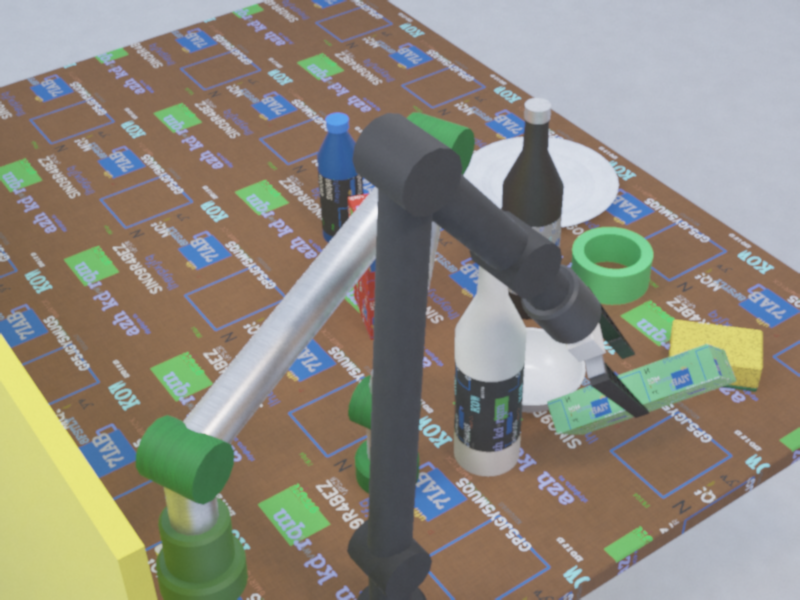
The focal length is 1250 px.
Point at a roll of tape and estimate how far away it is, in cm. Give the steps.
Location: (615, 251)
Opposite edges: (572, 260), (650, 271)
Size in the image = sqrt((650 - 572)**2 + (271 - 260)**2) = 79 px
True size ~ 10.2 cm
Depth = focal length * true size / size in the image = 1250 * 10.2 / 79 = 161.4 cm
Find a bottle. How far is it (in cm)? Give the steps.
Location: (489, 381)
Opposite edges: (455, 370), (524, 371)
Size in the image = sqrt((524 - 455)**2 + (371 - 370)**2) = 69 px
True size ~ 7.4 cm
Depth = focal length * true size / size in the image = 1250 * 7.4 / 69 = 134.1 cm
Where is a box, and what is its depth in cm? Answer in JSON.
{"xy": [646, 388], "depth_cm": 129.6}
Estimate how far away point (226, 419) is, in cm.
104.1
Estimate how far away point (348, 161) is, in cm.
166.6
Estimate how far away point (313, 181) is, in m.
1.873
